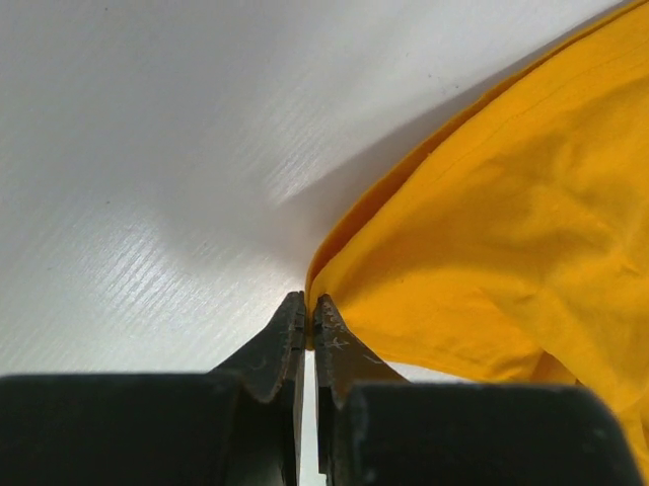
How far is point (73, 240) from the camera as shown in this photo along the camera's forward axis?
0.140 m

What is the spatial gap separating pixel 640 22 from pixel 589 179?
0.188 feet

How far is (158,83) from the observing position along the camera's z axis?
0.422ft

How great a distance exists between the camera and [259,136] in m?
0.144

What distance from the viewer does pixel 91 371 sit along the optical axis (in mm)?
162

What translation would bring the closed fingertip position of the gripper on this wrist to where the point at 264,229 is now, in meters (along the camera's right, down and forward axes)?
(-0.016, -0.025, 0.009)

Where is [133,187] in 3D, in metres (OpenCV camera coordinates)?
(-0.062, -0.018, 0.139)

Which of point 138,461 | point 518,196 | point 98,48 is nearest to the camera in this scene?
point 138,461

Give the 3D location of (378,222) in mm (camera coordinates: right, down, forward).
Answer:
(19, -7, 155)

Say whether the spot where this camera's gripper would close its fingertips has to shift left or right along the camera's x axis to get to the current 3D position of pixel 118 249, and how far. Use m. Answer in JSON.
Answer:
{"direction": "left", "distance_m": 0.064}

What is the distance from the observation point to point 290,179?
0.153 m

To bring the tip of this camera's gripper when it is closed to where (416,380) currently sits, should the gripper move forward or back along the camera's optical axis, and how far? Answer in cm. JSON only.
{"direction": "forward", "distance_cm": 3.4}

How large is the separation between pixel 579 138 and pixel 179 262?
0.500 feet

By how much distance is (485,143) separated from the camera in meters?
0.158

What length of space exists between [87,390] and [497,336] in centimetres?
16.7

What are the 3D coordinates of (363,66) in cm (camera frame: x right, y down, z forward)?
(1.3, -5.8, 14.4)

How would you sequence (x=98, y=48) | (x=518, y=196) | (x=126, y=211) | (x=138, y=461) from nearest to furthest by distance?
(x=138, y=461), (x=98, y=48), (x=126, y=211), (x=518, y=196)

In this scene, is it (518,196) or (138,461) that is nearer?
(138,461)

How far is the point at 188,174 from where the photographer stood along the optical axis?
142 millimetres

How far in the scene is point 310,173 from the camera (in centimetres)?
15.4

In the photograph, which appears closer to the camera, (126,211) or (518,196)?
(126,211)

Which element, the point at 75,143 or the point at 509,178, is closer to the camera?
the point at 75,143

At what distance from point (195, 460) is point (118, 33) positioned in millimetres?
126

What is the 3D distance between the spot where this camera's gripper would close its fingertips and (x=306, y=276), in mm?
23

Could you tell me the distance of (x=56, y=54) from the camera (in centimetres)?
11.8

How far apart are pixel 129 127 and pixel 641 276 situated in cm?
20.1

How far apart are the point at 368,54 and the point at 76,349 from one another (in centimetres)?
14.7
